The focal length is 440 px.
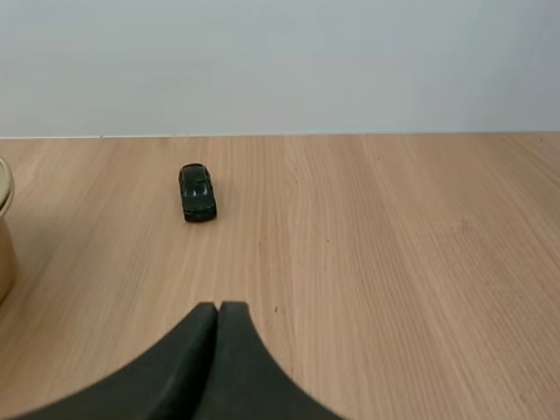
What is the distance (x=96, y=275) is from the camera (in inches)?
12.14

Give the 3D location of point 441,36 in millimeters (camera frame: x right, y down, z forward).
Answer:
(159, -170, 428)

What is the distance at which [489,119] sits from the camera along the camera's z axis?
48.3 cm

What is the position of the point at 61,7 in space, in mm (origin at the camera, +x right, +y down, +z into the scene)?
(-204, -190, 398)

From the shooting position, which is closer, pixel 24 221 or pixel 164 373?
pixel 164 373

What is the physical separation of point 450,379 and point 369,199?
17.4cm

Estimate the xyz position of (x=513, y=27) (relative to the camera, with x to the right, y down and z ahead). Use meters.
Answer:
(0.228, -0.178, 0.426)

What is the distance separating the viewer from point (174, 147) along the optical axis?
1.508 feet

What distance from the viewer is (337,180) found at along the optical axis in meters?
0.41

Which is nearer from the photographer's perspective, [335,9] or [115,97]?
[335,9]

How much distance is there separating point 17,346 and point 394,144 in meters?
0.38

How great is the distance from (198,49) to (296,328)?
0.29 meters

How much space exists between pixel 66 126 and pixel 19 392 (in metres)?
0.32

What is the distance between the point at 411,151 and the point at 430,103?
0.200 ft

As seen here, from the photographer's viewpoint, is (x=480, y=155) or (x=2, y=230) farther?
(x=480, y=155)

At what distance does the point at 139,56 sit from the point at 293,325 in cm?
31.0

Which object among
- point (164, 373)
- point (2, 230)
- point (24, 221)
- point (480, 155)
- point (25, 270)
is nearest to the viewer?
point (164, 373)

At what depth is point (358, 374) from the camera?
247 mm

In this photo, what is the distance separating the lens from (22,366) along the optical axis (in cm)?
24.9

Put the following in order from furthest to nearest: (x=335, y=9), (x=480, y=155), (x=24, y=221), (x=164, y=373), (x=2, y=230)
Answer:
(x=480, y=155) > (x=335, y=9) > (x=24, y=221) > (x=2, y=230) > (x=164, y=373)

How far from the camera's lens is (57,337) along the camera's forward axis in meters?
0.27

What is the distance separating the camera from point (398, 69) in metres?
0.45

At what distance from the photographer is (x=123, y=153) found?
1.479ft
